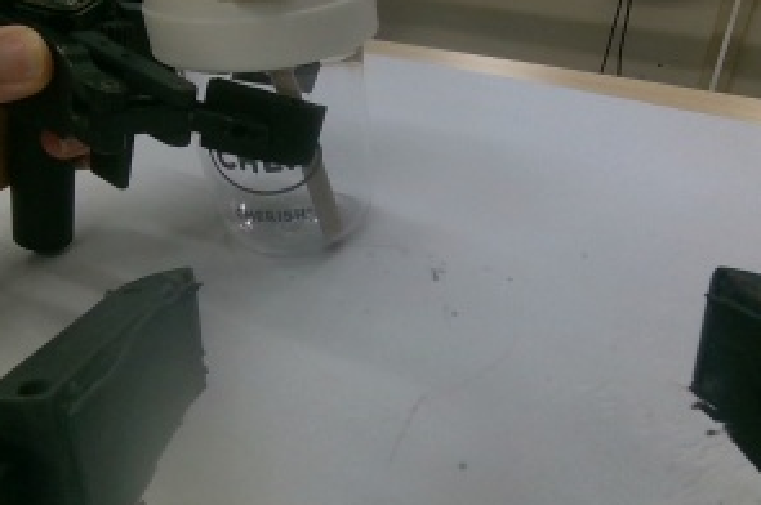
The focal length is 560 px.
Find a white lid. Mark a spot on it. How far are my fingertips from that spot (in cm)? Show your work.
Where the fingertips would meet: at (443, 287), depth ≈ 11.2 cm
White lid: at (285, 16), depth ≈ 17.3 cm
Ahead = object depth - fingertip depth = 17.3 - 11.2 = 6.1 cm
Right of the fingertips ≈ -4.4 cm
Down from the fingertips ≈ -8.0 cm
Total distance = sqrt(ahead^2 + right^2 + down^2) = sqrt(6.1^2 + (-4.4)^2 + (-8.0)^2) = 11.0 cm
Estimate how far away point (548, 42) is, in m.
1.44
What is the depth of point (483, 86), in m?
0.40
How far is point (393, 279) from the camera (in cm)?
22.7
